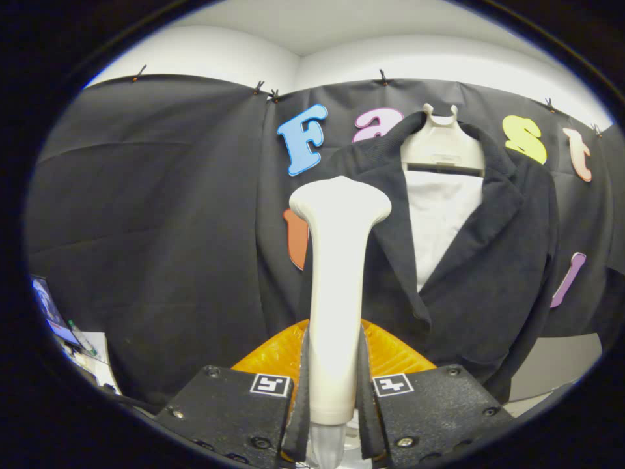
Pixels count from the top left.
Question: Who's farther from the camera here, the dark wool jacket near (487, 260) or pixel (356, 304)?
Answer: dark wool jacket near (487, 260)

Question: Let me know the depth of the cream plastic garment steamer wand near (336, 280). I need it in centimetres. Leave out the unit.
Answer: 12.3

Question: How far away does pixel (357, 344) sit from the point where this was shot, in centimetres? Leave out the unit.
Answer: 10.2

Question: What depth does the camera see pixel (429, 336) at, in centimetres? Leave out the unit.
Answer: 22.0

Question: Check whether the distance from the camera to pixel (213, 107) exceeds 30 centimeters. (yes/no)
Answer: Yes.

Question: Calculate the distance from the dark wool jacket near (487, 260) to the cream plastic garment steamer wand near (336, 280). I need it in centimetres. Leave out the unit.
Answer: 21.5

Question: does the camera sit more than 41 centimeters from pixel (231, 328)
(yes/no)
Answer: Yes.

